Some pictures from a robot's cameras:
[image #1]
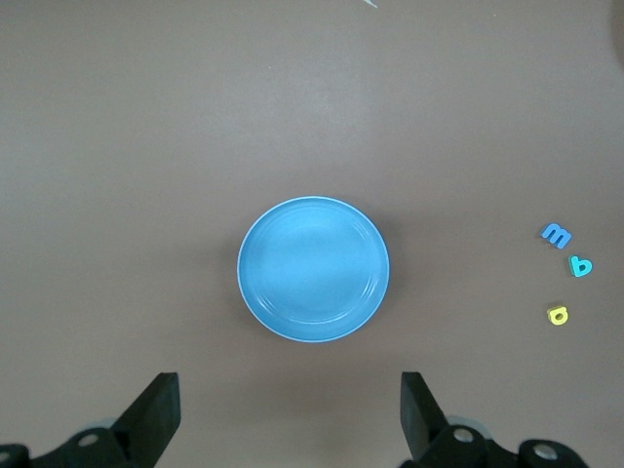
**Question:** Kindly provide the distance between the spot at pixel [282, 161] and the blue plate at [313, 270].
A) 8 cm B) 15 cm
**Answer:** B

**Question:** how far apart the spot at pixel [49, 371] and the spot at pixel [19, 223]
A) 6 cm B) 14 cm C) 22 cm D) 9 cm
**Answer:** C

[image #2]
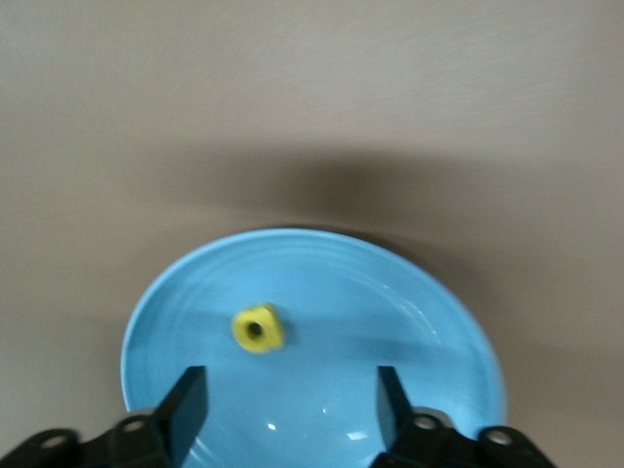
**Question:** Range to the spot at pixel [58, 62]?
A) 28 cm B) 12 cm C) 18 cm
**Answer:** C

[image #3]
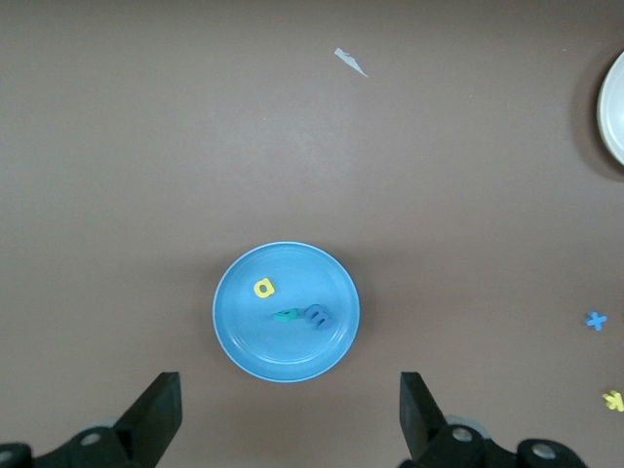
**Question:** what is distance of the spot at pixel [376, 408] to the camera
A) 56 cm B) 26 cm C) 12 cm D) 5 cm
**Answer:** A

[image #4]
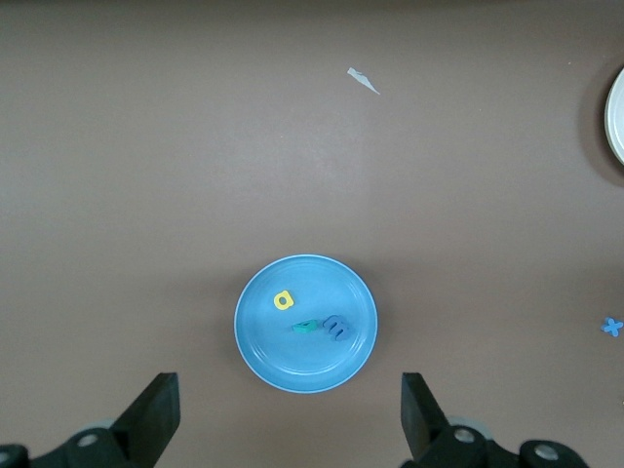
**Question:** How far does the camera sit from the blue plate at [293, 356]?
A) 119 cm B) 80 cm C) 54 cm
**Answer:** C

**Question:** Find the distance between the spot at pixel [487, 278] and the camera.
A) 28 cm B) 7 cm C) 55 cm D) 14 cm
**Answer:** C

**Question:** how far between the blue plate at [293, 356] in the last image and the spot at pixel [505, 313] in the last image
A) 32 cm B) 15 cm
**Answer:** A

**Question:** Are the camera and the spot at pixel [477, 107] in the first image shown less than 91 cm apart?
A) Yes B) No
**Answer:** A

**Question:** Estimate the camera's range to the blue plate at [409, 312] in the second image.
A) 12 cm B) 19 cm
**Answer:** B

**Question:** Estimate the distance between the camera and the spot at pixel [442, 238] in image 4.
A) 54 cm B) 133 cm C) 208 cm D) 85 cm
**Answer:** A

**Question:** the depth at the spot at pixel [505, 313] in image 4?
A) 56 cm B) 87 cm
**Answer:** A

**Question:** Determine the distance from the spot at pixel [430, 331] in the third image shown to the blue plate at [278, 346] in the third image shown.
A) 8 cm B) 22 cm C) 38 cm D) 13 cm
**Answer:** B

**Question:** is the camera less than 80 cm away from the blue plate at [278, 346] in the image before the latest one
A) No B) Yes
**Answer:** B

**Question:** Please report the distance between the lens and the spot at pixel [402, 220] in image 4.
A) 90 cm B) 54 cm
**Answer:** B

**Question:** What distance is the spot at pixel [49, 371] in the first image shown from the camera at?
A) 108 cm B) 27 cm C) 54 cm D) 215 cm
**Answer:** C

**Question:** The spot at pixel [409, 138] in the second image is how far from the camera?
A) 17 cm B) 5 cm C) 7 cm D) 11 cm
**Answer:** A

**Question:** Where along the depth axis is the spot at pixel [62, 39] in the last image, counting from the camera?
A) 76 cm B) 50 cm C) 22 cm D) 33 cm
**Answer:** B

